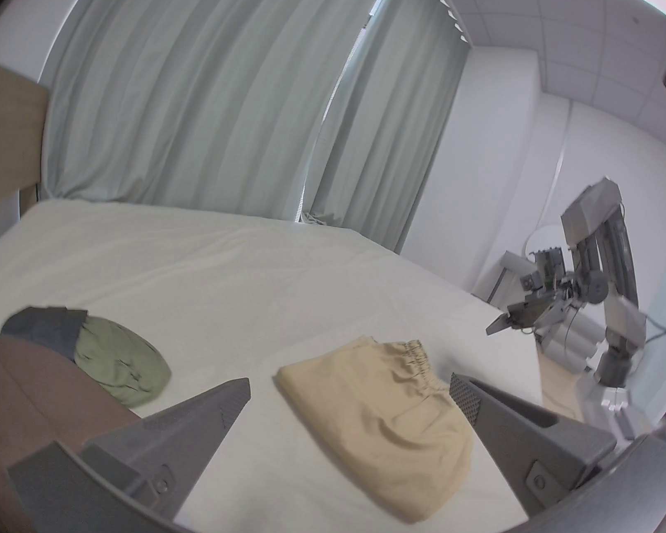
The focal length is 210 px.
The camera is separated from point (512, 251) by 1.975 meters.
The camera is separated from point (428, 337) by 0.503 meters.
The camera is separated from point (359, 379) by 0.285 meters.
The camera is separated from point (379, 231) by 1.992 meters.
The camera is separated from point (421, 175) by 1.982 meters.
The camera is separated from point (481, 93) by 1.557 meters.
